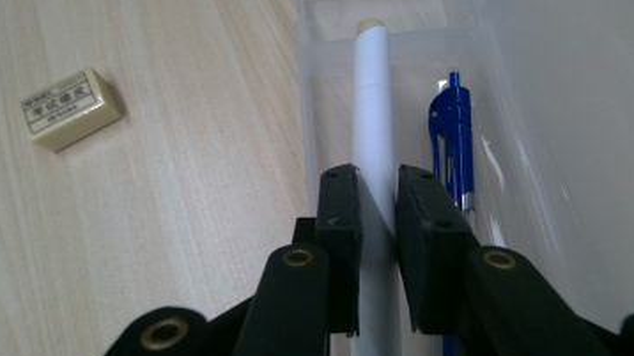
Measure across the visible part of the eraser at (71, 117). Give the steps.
True size ~ 2.3 cm
Edge pixels: (56, 85), (81, 136)
Size in pixels = sqrt((81 - 56)**2 + (136 - 85)**2) = 57 px
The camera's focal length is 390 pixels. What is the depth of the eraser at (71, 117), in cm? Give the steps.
Depth = focal length * true size / size in pixels = 390 * 2.3 / 57 = 15.7 cm
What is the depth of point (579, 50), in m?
0.167
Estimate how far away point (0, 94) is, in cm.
17.4
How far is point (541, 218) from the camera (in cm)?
14.3
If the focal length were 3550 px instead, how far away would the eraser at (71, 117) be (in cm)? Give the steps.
Depth = focal length * true size / size in pixels = 3550 * 2.3 / 57 = 143.2 cm
